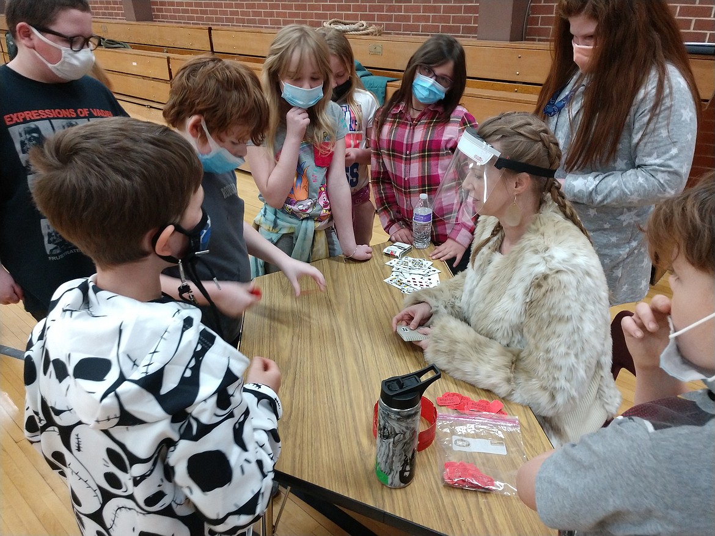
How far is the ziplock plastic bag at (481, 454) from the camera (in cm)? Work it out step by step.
Endpoints: (438, 455), (526, 455)
Physical size ≈ 20.7 cm
Apparent size = 526 - 438 = 88 px
Focal length ≈ 460 px
Depth = focal length * physical size / apparent size = 460 * 20.7 / 88 = 108.2 cm
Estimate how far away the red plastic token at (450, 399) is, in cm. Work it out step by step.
Endpoints: (436, 398), (460, 400)
Physical size ≈ 6.6 cm
Apparent size = sqrt((460 - 436)^2 + (400 - 398)^2) = 24 px
Depth = focal length * physical size / apparent size = 460 * 6.6 / 24 = 126.5 cm
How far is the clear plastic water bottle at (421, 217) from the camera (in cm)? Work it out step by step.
Endpoints: (423, 193), (420, 248)
Physical size ≈ 26.2 cm
Apparent size = sqrt((423 - 420)^2 + (248 - 193)^2) = 55 px
Depth = focal length * physical size / apparent size = 460 * 26.2 / 55 = 219.1 cm
